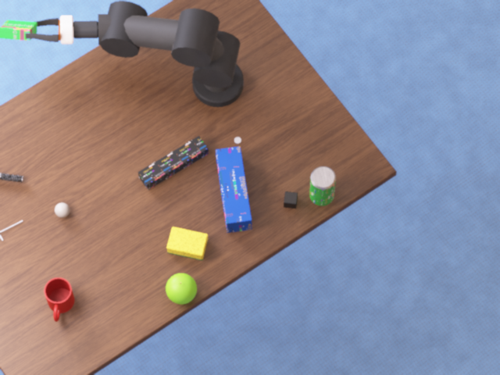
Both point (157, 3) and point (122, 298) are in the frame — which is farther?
point (157, 3)

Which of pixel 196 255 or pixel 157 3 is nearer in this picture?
pixel 196 255

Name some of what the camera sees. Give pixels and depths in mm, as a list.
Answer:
- box (233, 189): 4495 mm

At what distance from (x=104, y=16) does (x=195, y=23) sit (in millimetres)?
313

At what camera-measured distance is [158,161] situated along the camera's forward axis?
4.562 m

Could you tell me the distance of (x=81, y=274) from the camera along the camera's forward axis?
447.8cm

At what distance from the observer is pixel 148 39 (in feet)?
14.818

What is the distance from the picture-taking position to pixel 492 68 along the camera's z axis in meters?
5.513

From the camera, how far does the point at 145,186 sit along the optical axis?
456.5 centimetres

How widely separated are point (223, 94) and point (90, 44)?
104.4cm

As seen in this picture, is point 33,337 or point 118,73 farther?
point 118,73

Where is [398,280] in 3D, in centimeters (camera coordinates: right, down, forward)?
(45.6, 28.5, 523.1)

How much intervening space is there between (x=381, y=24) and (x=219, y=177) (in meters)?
1.290

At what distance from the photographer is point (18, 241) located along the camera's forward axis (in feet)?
14.814

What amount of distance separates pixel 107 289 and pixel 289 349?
874 millimetres

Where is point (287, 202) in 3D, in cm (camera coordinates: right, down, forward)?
(10.1, 4.0, 451.6)

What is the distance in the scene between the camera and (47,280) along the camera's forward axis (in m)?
4.471

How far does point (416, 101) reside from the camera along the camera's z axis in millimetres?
5469
